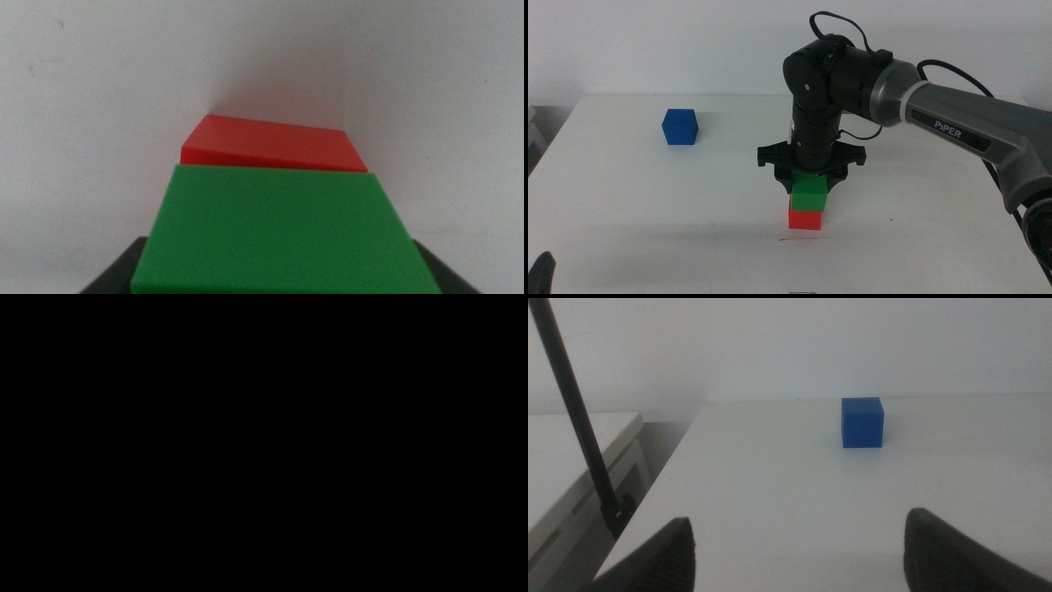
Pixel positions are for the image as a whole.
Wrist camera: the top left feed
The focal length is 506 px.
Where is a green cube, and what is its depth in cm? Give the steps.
Position in the image: (283, 253)
Opposite edges: (143, 253), (417, 253)
Size in pixels = 417 − 143 = 274 px
Physical size ≈ 5.0 cm
Depth = focal length × physical size ÷ size in pixels = 506 × 5.0 ÷ 274 = 9.2 cm
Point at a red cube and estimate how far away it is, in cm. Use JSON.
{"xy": [271, 146], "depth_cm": 13.9}
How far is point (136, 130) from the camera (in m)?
0.18
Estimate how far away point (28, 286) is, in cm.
19.5
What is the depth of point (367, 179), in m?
0.12
